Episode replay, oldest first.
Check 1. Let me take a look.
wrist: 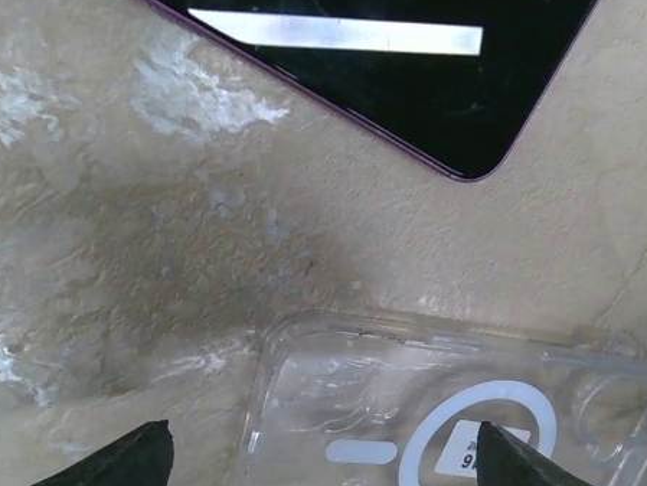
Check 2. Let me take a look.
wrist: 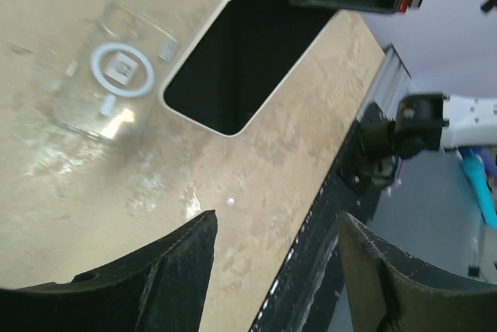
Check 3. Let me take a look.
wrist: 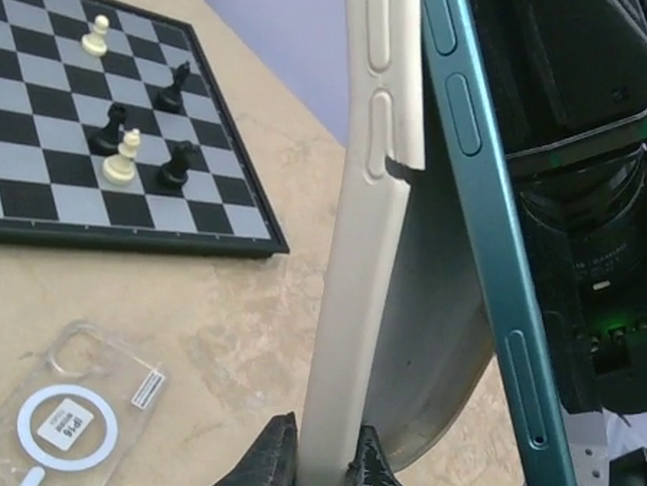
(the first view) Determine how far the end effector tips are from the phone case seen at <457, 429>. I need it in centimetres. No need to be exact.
approx 6 cm
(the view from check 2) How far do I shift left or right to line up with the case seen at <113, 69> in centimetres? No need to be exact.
17 cm to the left to line up with the case seen at <113, 69>.
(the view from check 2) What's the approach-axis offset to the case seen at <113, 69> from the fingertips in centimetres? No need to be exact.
Approximately 19 cm.
